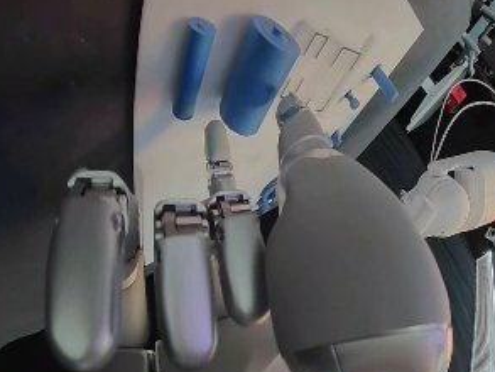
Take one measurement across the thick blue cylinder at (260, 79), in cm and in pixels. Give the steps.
Actual span ~ 3.1 cm
Edge pixels: (232, 65), (279, 89)
Span in the image = sqrt((279 - 232)**2 + (89 - 65)**2) = 53 px
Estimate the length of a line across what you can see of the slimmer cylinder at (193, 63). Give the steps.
Actual span ~ 4.9 cm
Edge pixels: (182, 119), (203, 18)
Span in the image = sqrt((203 - 182)**2 + (119 - 18)**2) = 103 px
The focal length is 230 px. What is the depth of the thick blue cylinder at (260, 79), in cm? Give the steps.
Distance = focal length * actual span / span in the image = 230 * 3.1 / 53 = 13.5 cm
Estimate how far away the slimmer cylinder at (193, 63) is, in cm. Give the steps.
Distance = focal length * actual span / span in the image = 230 * 4.9 / 103 = 10.9 cm
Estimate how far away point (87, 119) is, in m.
0.101
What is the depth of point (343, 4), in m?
0.157
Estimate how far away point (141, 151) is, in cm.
14.5
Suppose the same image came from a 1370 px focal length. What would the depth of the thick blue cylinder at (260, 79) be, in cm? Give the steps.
Distance = focal length * actual span / span in the image = 1370 * 3.1 / 53 = 80.1 cm
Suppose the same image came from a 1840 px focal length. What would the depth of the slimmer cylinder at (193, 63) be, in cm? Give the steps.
Distance = focal length * actual span / span in the image = 1840 * 4.9 / 103 = 87.5 cm
